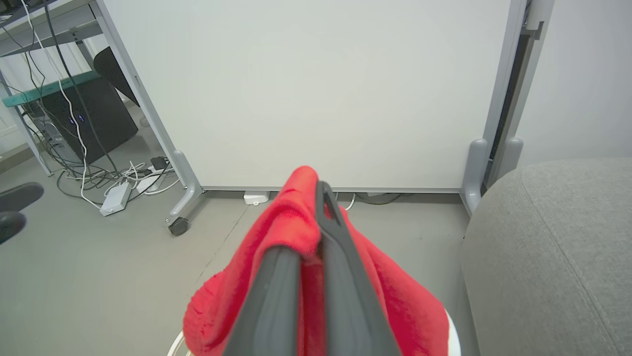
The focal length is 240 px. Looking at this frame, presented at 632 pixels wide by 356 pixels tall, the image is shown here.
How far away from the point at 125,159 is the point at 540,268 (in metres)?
1.94

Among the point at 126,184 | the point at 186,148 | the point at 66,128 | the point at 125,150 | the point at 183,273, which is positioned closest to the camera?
the point at 183,273

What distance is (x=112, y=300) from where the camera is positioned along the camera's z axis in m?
0.67

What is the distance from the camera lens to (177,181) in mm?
1166

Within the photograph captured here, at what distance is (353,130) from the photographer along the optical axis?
0.67m

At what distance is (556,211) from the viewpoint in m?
0.27

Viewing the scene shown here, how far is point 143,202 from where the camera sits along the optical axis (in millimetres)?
1072

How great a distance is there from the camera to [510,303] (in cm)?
27.5

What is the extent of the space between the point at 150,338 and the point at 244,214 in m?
0.43

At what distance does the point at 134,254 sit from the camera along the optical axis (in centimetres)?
80.6

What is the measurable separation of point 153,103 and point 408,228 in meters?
0.89

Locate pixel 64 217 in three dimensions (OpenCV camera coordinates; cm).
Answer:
(-117.0, 20.0, 107.4)

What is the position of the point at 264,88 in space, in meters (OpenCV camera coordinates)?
(-0.135, -0.236, 0.657)

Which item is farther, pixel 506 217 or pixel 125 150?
pixel 125 150

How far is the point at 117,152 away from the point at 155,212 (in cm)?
103.7

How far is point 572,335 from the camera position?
19.2 centimetres

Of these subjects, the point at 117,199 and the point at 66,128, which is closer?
the point at 117,199
